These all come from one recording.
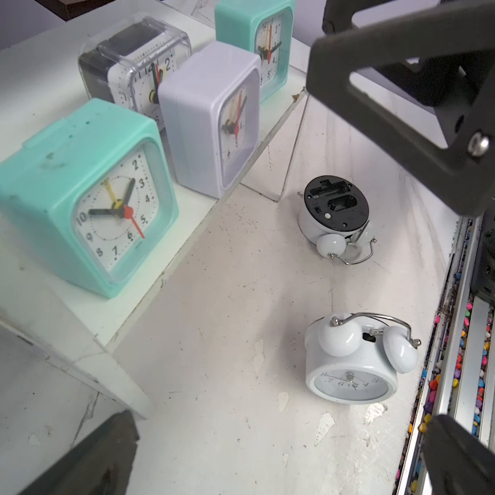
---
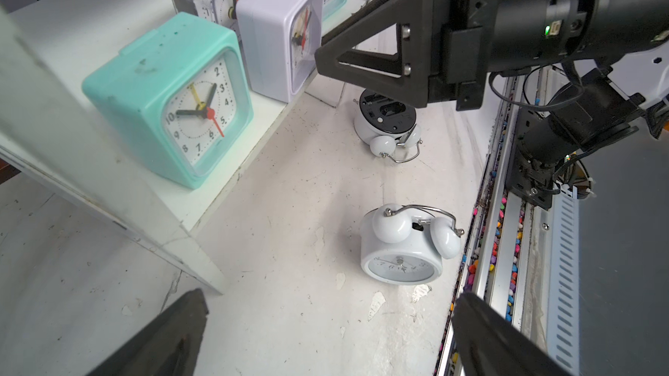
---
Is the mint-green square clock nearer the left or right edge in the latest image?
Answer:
left
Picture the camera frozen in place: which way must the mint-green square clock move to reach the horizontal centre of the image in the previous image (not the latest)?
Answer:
right
